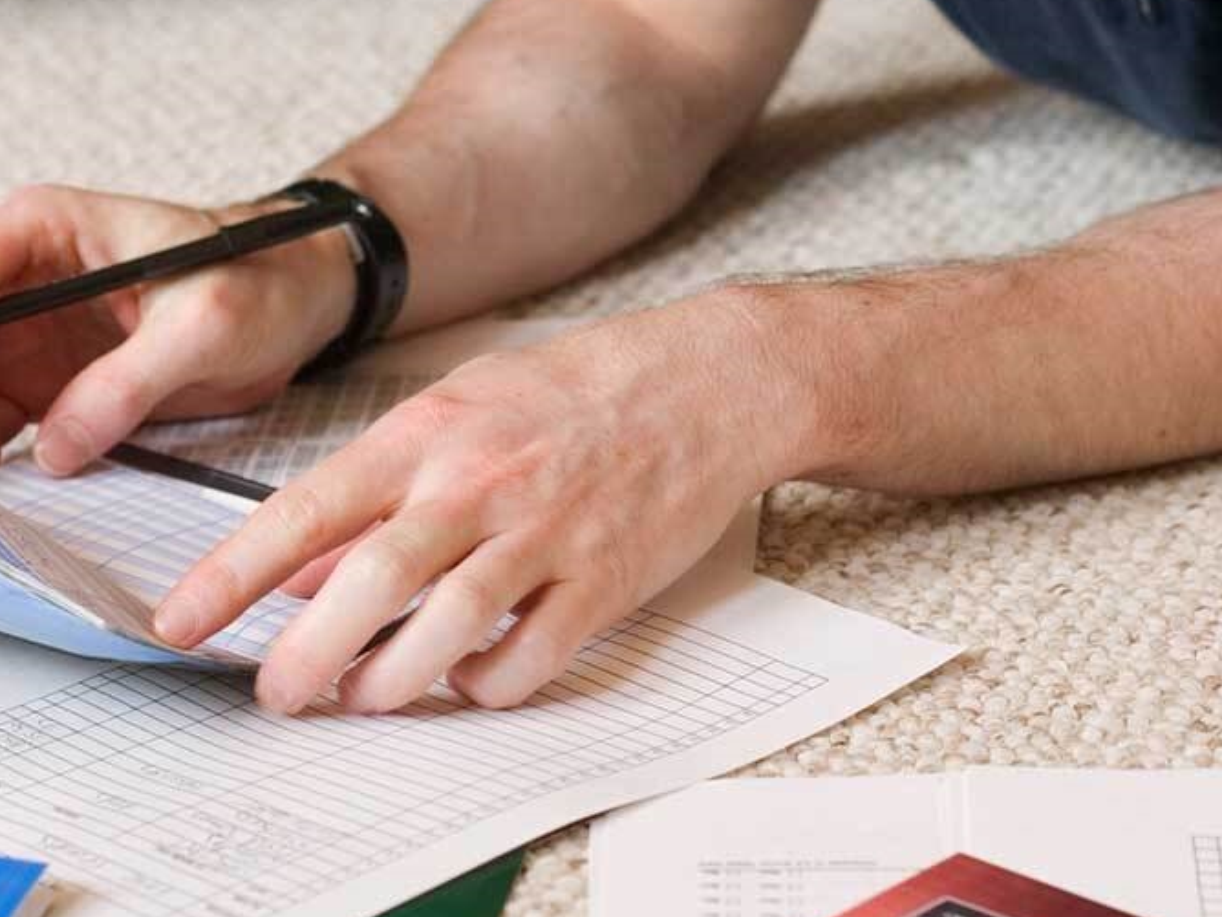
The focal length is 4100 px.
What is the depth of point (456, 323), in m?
1.062
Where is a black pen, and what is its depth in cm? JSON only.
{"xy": [134, 269], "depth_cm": 92.1}
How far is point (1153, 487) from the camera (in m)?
0.941
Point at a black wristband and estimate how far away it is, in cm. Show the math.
Location: (370, 273)
Edges: (353, 191), (361, 352)
Size in pixels = sqrt((361 - 353)**2 + (352 - 191)**2) = 161 px
Physical size ~ 3.9 cm
Depth = focal length * physical size / size in pixels = 4100 * 3.9 / 161 = 99.3 cm
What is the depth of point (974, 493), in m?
0.935
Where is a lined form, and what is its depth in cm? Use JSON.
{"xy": [266, 786], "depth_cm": 79.1}
